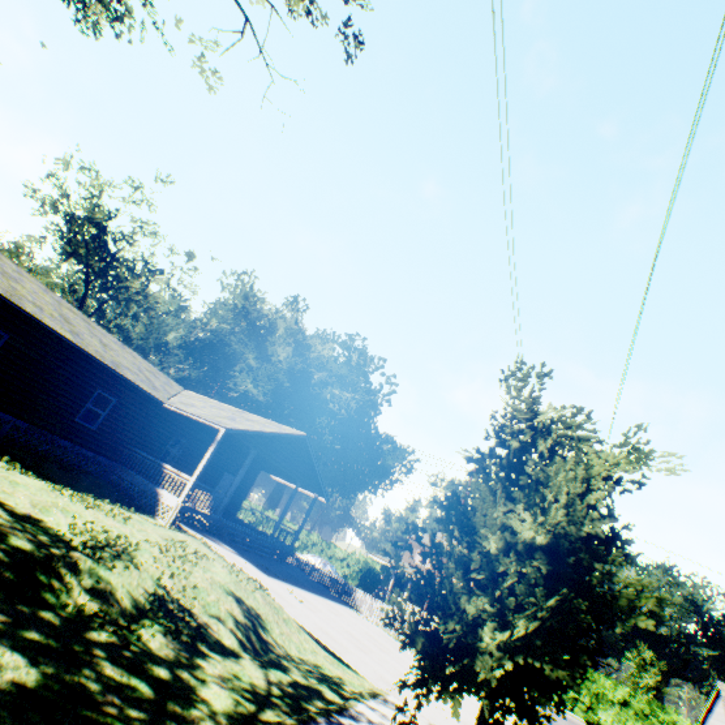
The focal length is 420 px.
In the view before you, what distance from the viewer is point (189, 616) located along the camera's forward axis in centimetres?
851

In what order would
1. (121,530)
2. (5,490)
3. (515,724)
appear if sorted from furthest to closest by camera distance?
(121,530) > (5,490) > (515,724)

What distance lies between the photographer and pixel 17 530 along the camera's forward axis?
7299 millimetres

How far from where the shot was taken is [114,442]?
19.1 meters

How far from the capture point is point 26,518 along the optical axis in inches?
316

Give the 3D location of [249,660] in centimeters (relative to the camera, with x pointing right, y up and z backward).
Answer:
(-242, -639, -860)

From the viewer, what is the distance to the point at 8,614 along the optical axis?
5.38 meters

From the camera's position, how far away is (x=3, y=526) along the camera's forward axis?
23.4 feet

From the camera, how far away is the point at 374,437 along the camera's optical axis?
73.8 metres

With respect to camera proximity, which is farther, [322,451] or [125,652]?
[322,451]

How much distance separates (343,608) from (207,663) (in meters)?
14.6

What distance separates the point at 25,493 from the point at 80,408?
931 centimetres

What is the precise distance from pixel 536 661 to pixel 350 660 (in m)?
9.94

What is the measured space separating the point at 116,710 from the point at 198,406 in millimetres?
17820

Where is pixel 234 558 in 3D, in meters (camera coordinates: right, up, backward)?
(-5.19, -7.94, -16.33)

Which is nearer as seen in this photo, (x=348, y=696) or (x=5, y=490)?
(x=5, y=490)

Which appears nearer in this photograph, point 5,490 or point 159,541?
point 5,490

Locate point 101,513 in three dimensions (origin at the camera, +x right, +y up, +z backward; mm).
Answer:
(-7218, -4182, -11119)

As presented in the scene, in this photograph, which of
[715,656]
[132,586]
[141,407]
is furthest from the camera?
[715,656]

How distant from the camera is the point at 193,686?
640 centimetres

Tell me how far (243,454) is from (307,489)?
467 cm

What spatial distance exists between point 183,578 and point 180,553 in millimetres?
1875

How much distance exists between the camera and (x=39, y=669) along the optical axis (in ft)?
15.8
